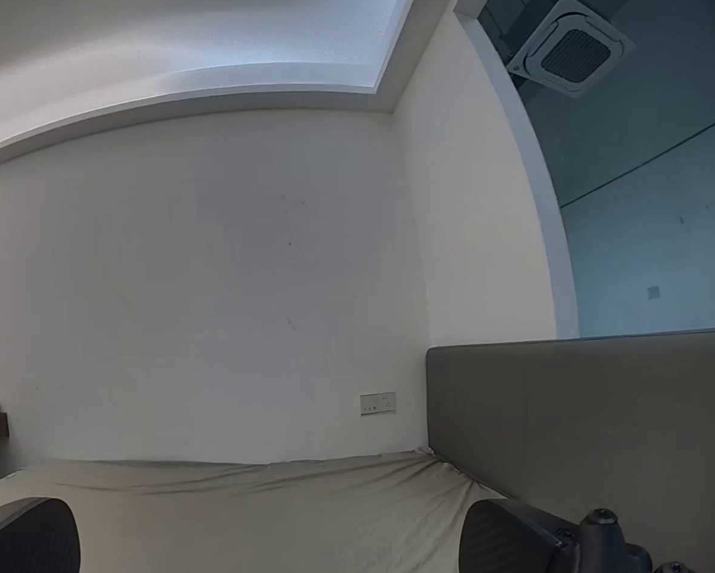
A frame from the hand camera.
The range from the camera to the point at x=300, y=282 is 62.4 in.
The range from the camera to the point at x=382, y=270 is 67.0 in.
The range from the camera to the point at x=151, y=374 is 51.9 in.
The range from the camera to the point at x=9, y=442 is 39.2 in.
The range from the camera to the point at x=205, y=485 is 41.3 in.
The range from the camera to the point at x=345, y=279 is 64.7 in.
